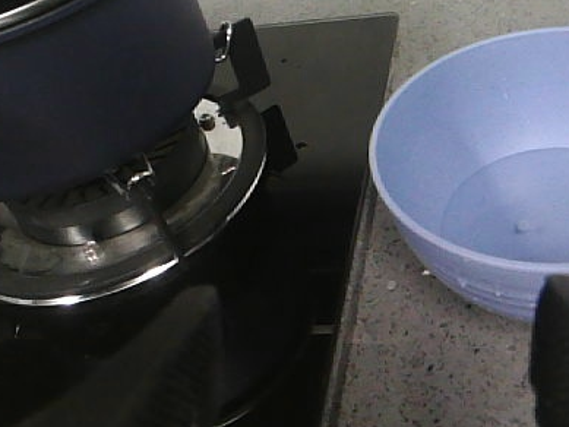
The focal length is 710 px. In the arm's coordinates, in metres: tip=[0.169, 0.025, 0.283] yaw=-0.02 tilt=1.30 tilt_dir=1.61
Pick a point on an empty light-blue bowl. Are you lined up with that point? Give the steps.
Empty light-blue bowl: pixel (566, 168)
Spot straight below the gripper: below the picture
Error right in the picture ≈ 0.066 m
Error up in the picture ≈ 0.205 m
Picture right, in the arm's axes = (cos(yaw), sin(yaw)) = (cos(-0.02), sin(-0.02)) = (1.000, -0.020)
Picture up, in the arm's axes = (-sin(yaw), cos(yaw)) = (0.020, 1.000)
Move = error right * picture right + error up * picture up = 0.066 * (1.000, -0.020) + 0.205 * (0.020, 1.000) = (0.070, 0.204) m
New position = tip + move = (0.169, 0.025) + (0.070, 0.204) = (0.239, 0.229) m
Distance to move = sqrt(0.070^2 + 0.204^2) = 0.216 m
Lined up (within 0.02 m)? 0.216 >= 0.02, so no
